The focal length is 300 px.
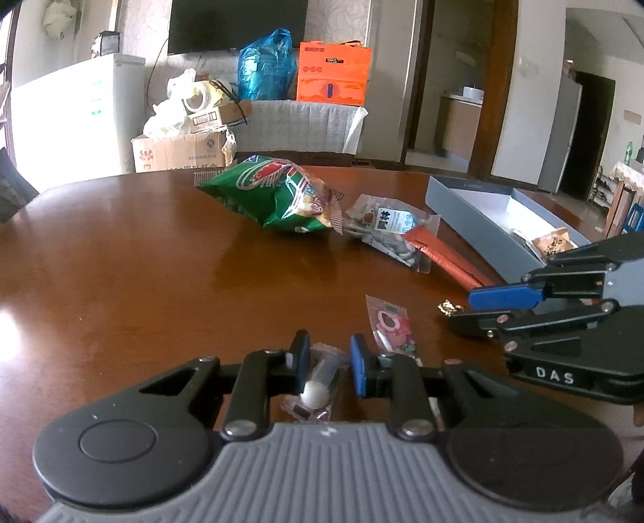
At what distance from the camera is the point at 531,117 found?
2213mm

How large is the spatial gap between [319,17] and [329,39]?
0.195 metres

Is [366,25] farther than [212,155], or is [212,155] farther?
[366,25]

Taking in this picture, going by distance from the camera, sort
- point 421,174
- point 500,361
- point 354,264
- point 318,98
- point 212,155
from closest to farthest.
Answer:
point 500,361 → point 354,264 → point 421,174 → point 212,155 → point 318,98

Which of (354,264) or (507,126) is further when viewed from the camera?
(507,126)

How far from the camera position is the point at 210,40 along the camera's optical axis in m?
1.397

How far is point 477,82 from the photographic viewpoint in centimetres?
296.2

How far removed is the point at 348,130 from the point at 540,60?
2.342 metres

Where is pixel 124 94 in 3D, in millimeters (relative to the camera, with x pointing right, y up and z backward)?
(-1136, 986, -1150)

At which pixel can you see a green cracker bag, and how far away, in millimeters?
(281, 196), 264 millimeters

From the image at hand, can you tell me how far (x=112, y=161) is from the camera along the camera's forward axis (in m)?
1.224

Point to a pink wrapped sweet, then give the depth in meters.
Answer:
(393, 326), 0.195 meters

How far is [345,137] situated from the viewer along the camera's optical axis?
169.6 cm

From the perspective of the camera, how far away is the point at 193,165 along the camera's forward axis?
49.36 inches

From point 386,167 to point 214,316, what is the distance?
2.293m

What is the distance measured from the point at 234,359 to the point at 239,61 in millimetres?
1893

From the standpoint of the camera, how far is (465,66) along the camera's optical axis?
283.5cm

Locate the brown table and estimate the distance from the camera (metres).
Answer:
(141,261), 0.234 metres

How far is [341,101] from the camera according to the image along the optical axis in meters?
1.573

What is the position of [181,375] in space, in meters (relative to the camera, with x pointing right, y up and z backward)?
(-0.047, -0.033, -0.084)

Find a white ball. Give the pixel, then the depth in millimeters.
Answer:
(315, 392), 129 millimeters
